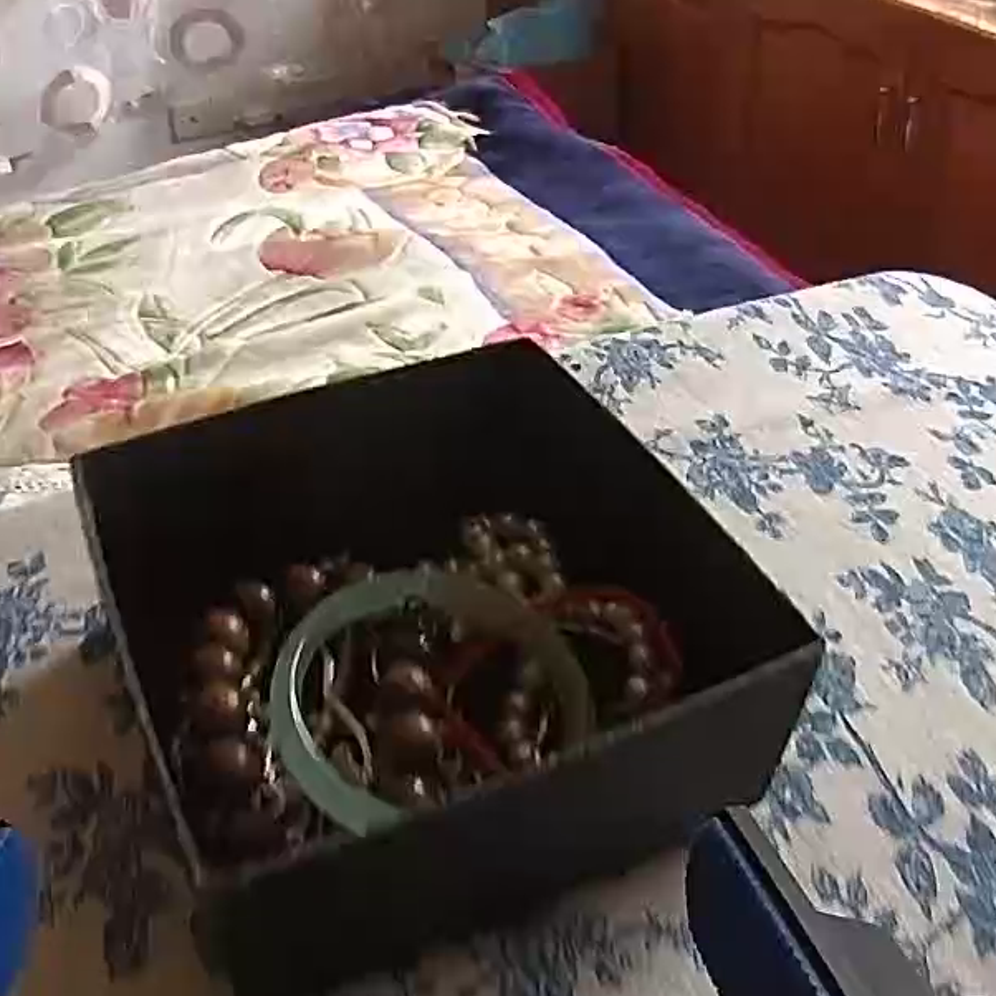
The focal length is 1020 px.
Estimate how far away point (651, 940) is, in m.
0.202
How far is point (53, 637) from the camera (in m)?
0.278
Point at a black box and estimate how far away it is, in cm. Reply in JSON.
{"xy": [369, 469], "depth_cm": 27.3}
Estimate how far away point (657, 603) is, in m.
0.240
